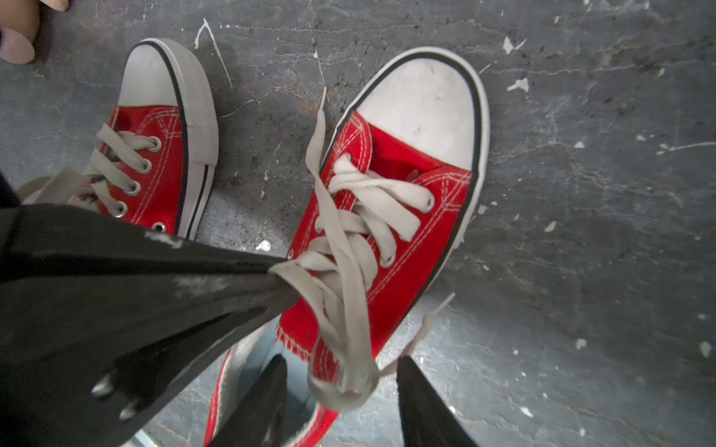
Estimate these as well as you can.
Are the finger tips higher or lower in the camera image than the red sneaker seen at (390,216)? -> lower
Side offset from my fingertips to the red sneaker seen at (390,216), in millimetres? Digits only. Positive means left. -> -21
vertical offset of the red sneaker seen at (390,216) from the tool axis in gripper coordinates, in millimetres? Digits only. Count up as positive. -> 36
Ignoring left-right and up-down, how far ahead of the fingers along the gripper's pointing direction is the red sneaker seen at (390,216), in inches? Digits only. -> 1.9
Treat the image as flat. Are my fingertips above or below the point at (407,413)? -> above
